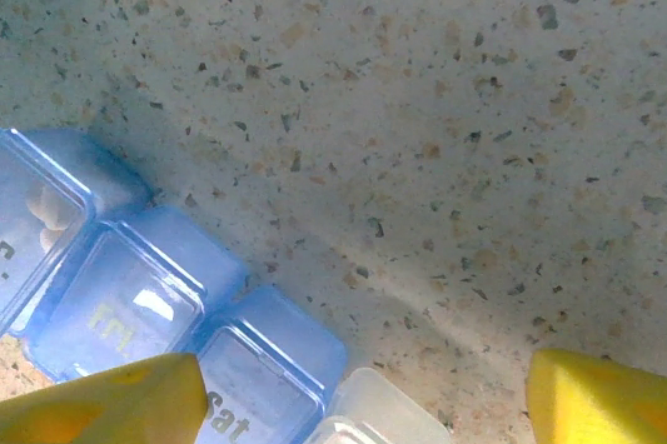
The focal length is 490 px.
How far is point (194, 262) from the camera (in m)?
0.100
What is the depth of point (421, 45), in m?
0.095
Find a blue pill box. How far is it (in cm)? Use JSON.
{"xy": [270, 363], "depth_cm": 9.3}
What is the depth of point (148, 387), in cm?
7.4
